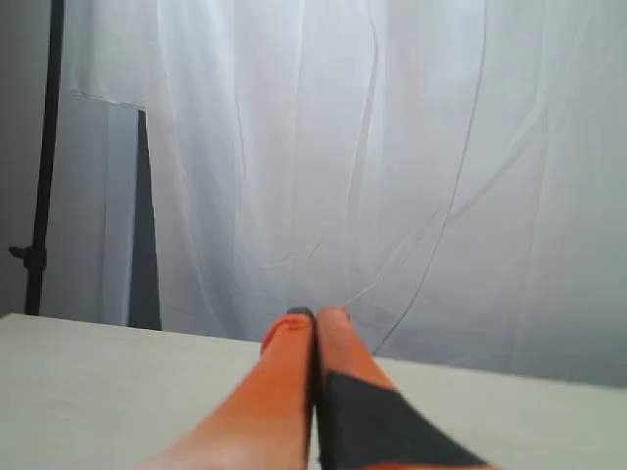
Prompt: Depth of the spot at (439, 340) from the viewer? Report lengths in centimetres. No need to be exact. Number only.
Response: 87

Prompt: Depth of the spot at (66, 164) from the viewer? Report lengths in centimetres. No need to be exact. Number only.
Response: 103

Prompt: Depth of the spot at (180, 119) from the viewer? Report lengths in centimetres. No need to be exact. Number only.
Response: 85

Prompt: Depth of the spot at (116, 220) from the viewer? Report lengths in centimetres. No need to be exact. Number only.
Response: 106

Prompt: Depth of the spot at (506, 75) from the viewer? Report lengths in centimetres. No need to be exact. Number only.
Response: 74

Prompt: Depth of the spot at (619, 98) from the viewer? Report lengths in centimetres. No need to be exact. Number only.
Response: 73

